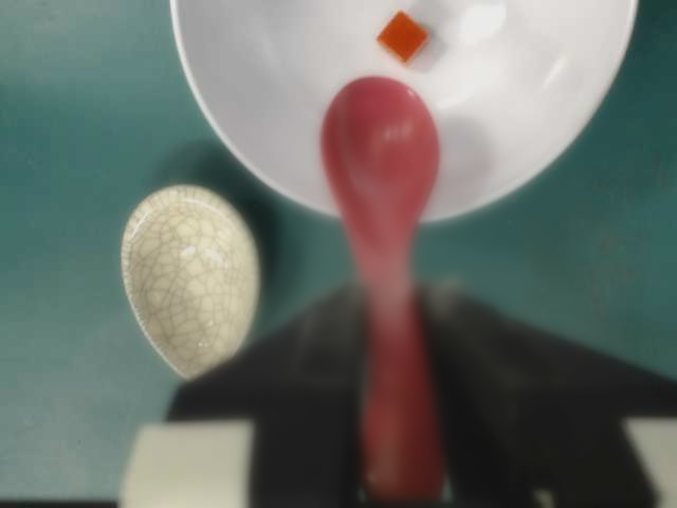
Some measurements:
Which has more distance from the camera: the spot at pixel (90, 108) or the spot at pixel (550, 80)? The spot at pixel (90, 108)
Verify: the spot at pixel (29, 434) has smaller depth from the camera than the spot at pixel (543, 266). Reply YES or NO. NO
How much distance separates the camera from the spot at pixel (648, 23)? 0.280 meters
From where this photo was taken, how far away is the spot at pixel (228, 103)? 0.253 meters
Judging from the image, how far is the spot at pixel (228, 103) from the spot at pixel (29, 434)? 0.224 meters
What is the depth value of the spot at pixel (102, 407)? 0.355 meters
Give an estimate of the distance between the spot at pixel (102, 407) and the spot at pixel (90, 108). 0.151 meters
